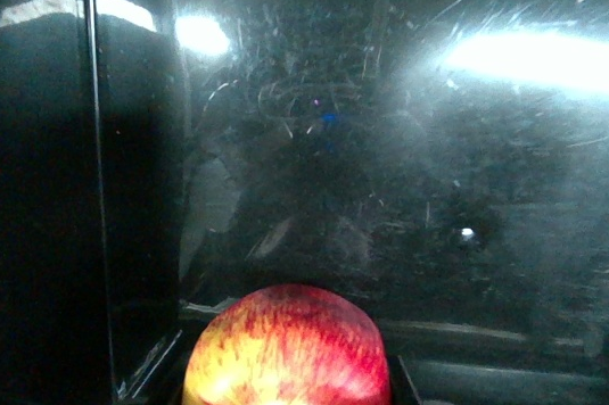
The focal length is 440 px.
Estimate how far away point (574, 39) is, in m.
0.154
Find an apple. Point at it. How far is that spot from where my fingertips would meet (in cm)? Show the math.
Where the fingertips would meet: at (292, 394), depth: about 16.4 cm
Apple: at (287, 404), depth: about 12.0 cm
Forward = object depth - fingertip depth = 12.0 - 16.4 = -4.4 cm
Right of the fingertips: about 0.1 cm
Down from the fingertips: about -1.4 cm
Distance = sqrt(forward^2 + right^2 + down^2) = sqrt((-4.4)^2 + 0.1^2 + (-1.4)^2) = 4.6 cm
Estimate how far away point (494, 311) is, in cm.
18.3
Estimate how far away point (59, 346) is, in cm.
16.4
